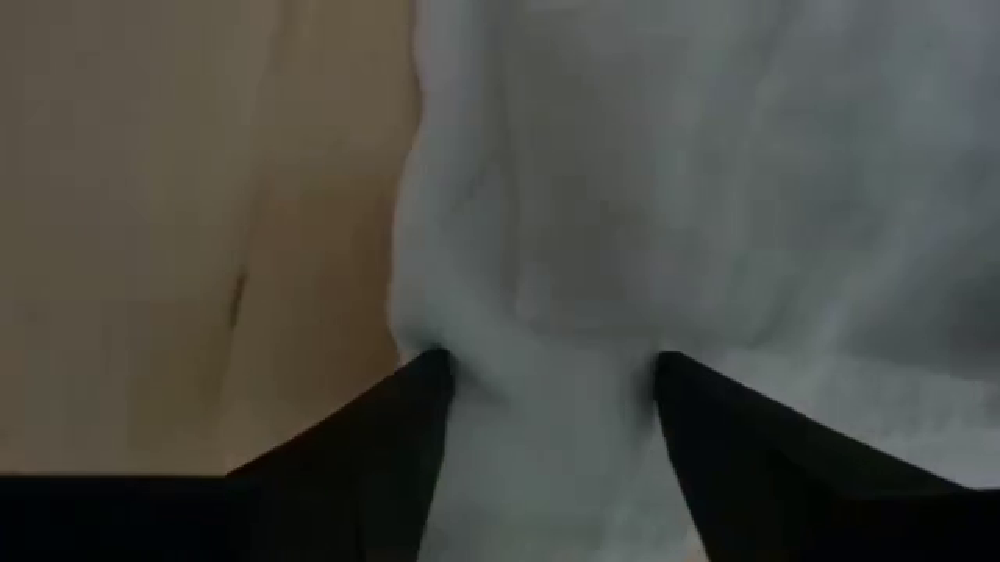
Could you tell me the side and height adjustment to line the gripper up with the white garment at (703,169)? No need to be exact. Reply in plain English.
Answer:
The move is 3 centimeters to the right and 4 centimeters up.
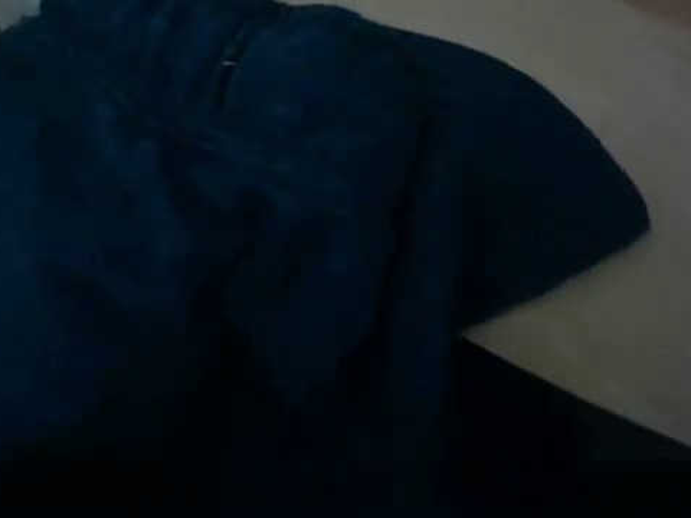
Could you tell me the side and height adjustment to line the gripper up with the navy cloth at (170,252)? No need to be exact. Reply in plain English.
Answer:
The move is 4 centimeters to the left and 2 centimeters up.
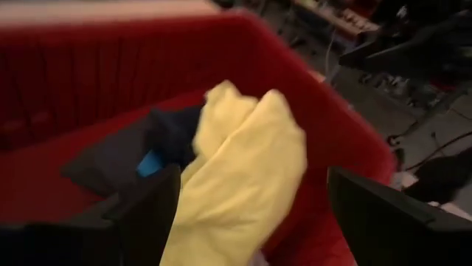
Could you tell me the side and height adjustment to line the gripper up with the garment at (241,177)? No need to be exact. Reply in plain English.
Answer:
The move is 1 centimeter to the left and 8 centimeters down.
